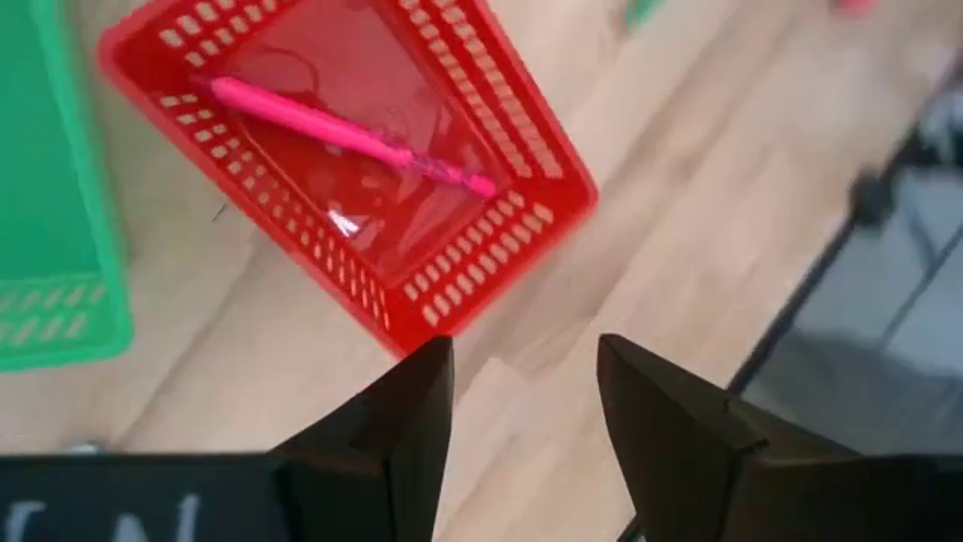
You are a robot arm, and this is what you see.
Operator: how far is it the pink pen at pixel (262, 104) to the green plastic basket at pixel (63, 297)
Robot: 0.107 metres
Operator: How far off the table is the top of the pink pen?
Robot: 0.019 metres
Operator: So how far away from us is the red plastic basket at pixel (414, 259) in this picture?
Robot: 0.248 metres
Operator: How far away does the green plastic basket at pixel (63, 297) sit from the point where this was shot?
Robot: 0.187 metres
